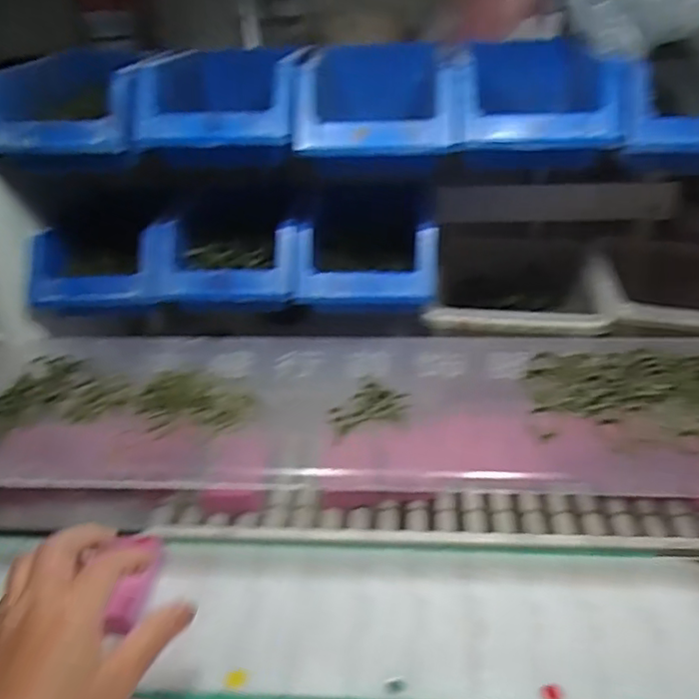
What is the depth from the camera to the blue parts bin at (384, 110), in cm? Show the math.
Edge pixels: (294, 108), (454, 108)
Physical span parallel to the image plane ~ 14.3 cm
Span in the image = 454 - 294 = 160 px
Focal length ~ 620 px
Depth = focal length * physical span / span in the image = 620 * 14.3 / 160 = 55.4 cm
